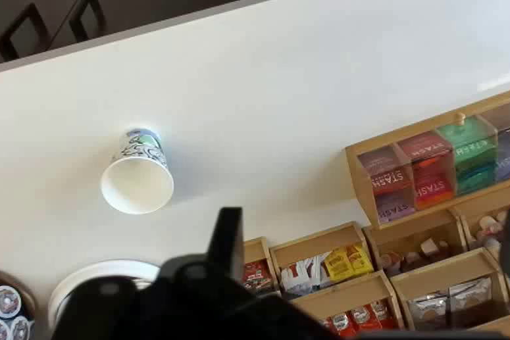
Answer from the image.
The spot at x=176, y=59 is 0 millimeters above the work surface.
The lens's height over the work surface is 643 millimeters.
